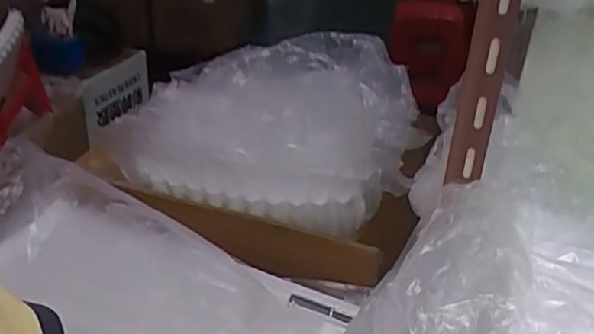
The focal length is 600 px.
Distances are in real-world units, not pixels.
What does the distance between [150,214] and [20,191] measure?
0.472 feet

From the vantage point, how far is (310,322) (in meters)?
0.611

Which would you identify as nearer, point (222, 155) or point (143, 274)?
point (143, 274)

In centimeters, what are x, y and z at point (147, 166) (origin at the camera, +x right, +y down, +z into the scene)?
(-19.6, -0.1, 78.6)

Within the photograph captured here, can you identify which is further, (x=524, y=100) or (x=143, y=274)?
(x=143, y=274)

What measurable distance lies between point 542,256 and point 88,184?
486 millimetres

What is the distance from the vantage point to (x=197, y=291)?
58.1 centimetres

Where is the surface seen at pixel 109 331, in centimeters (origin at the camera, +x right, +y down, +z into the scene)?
(-18.2, 15.9, 57.9)

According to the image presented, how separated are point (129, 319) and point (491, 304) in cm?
35.5

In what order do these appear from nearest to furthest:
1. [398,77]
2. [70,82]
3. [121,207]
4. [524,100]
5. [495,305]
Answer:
[495,305]
[524,100]
[121,207]
[398,77]
[70,82]

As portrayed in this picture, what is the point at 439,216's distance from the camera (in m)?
0.440

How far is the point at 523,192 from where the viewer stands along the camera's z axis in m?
0.499

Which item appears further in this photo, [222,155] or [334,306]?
[222,155]

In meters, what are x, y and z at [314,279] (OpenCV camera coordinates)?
(0.020, 0.132, 0.702)

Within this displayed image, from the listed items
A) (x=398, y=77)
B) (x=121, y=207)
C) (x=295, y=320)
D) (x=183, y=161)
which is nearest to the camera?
(x=295, y=320)

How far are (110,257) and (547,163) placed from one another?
1.472 feet

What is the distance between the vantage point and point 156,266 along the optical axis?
62.7cm

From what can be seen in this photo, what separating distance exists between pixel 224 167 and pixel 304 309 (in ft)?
0.664

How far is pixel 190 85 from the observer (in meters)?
0.897

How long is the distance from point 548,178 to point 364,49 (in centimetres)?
38.6

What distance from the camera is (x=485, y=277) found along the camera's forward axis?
15.78 inches

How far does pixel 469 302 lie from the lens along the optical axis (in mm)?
392

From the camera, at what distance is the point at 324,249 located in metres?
0.709
